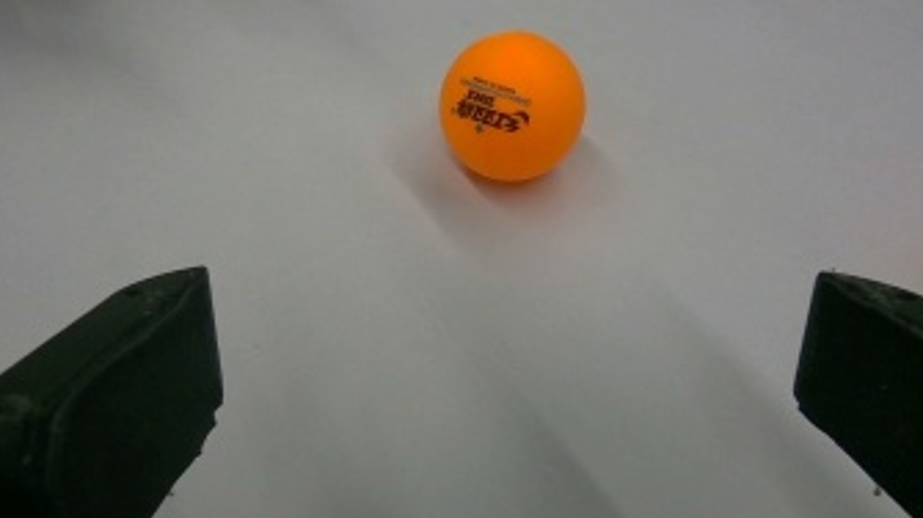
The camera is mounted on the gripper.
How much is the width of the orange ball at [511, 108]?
Looks like 3.7 centimetres.
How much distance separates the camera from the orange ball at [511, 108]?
Somewhere near 14.7 centimetres.
